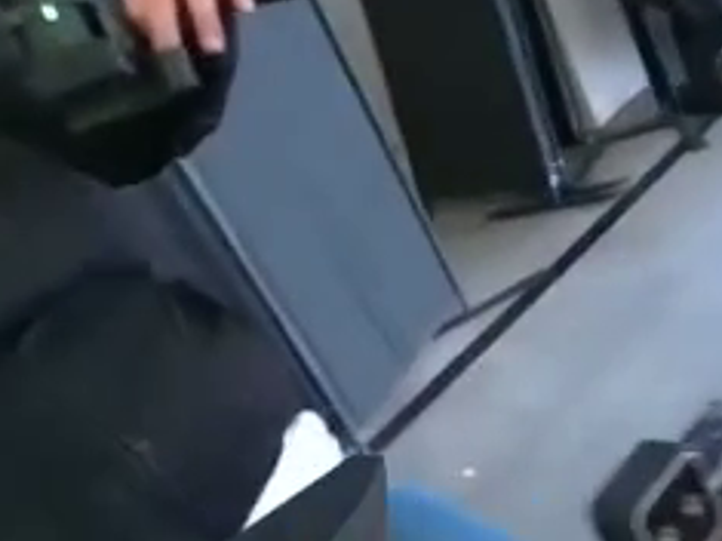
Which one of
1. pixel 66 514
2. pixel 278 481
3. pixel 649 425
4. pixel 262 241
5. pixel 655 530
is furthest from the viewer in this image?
pixel 262 241

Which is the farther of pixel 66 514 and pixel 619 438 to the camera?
pixel 619 438

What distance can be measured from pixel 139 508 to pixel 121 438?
53mm

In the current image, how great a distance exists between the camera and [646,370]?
1.94 metres

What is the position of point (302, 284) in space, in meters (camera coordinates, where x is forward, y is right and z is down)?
(2.217, -0.118, 0.032)

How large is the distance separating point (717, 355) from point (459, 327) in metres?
0.80

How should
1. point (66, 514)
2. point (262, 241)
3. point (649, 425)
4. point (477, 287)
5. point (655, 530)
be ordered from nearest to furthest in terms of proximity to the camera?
point (655, 530) < point (66, 514) < point (649, 425) < point (262, 241) < point (477, 287)

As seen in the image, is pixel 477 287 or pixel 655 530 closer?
pixel 655 530

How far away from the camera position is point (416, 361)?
2460 millimetres

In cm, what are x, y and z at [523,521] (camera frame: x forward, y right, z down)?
(173.4, 29.2, 44.6)

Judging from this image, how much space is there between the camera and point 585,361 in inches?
82.22

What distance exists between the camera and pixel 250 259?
2119mm

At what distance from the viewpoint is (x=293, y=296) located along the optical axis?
86.33 inches

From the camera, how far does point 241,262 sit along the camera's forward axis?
2.10 m

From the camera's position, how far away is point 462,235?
301.7 centimetres

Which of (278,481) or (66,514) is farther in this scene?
(278,481)

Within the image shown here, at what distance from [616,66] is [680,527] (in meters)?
2.99

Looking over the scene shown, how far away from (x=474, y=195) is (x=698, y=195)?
0.84 m

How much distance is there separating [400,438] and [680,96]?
58.39 inches

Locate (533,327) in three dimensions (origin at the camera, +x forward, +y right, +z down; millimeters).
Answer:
(2318, 410, 135)

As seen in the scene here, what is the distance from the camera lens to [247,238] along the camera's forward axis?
6.944ft

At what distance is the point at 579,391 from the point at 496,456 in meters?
0.22

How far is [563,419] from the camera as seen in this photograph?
6.352ft
